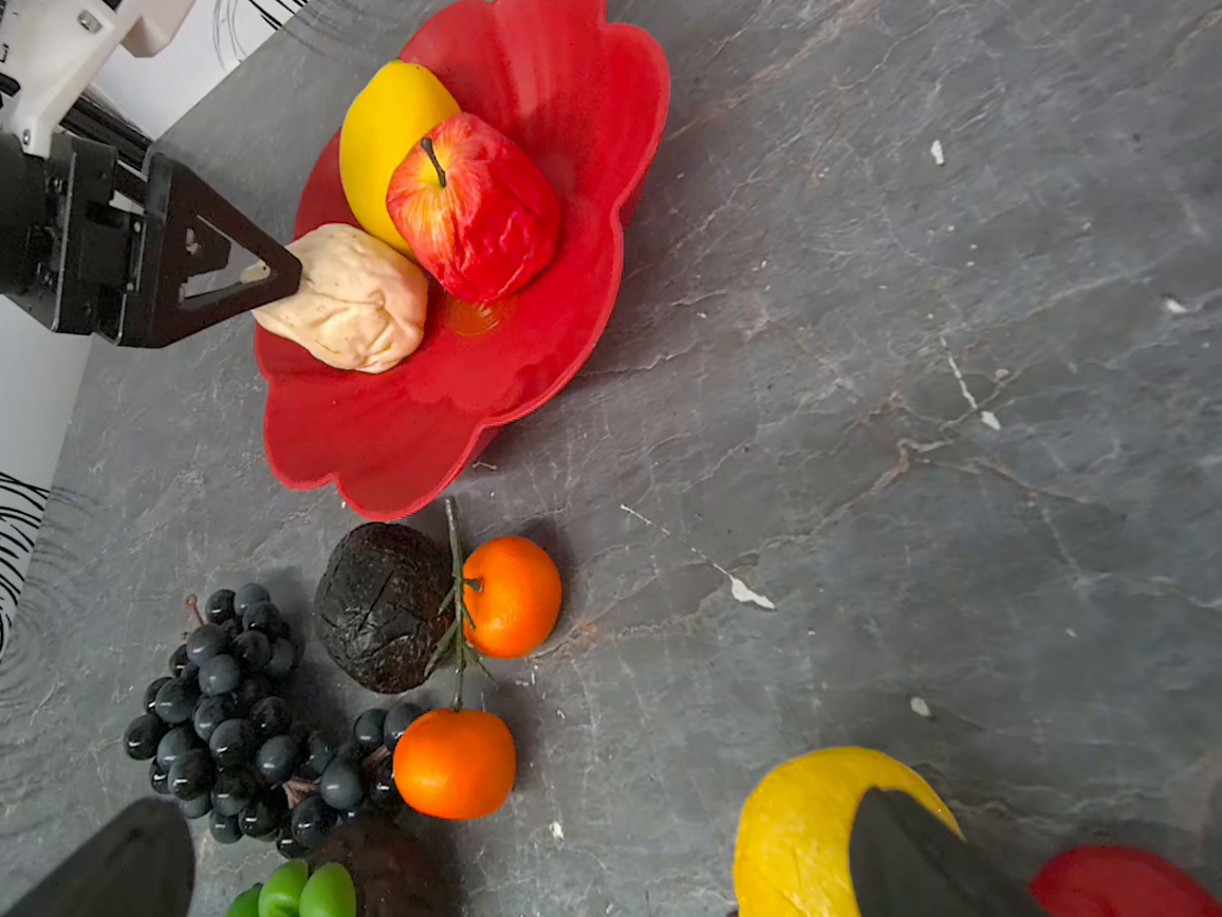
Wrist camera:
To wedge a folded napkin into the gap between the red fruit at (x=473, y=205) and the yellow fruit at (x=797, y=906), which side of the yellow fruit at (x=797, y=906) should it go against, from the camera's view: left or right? left
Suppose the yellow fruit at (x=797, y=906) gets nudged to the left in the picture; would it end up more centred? yes
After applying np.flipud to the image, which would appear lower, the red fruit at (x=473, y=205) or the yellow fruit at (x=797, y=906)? the red fruit
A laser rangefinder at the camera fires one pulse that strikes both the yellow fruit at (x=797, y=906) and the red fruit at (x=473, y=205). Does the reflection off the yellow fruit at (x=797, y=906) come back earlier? yes
